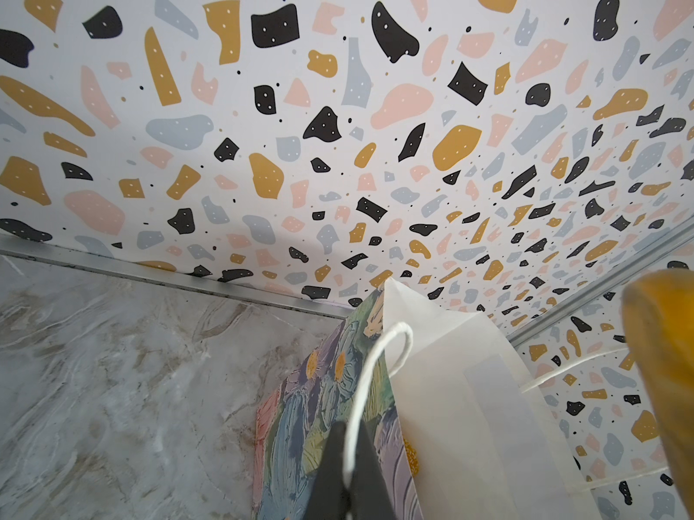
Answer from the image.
> Which is closest to the camera between point 203,275 and point 600,209? Answer in a sentence.
Point 203,275 is nearer.
> distance camera point 132,138
Tell me briefly.
Maybe 30.9cm.
> Check: point 575,261 nearer than 90cm to camera? Write 1 for yes and 0 for no.
1
